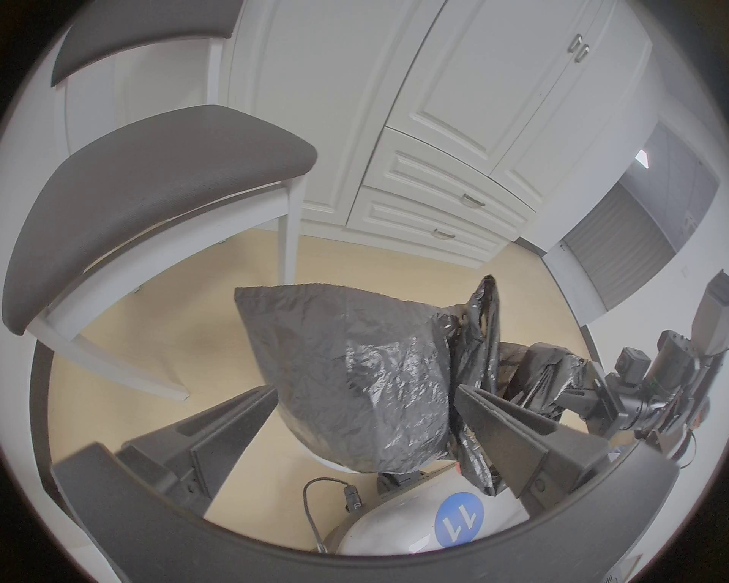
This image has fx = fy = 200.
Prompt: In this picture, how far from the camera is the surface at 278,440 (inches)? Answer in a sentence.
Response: The surface at 278,440 has a depth from the camera of 13.9 inches.

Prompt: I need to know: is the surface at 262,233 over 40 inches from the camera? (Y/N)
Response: N

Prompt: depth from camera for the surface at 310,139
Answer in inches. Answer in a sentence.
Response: The range from the camera to the surface at 310,139 is 16.6 inches.

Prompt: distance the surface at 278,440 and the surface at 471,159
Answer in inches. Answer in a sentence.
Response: The direct distance between the surface at 278,440 and the surface at 471,159 works out to 36.3 inches.

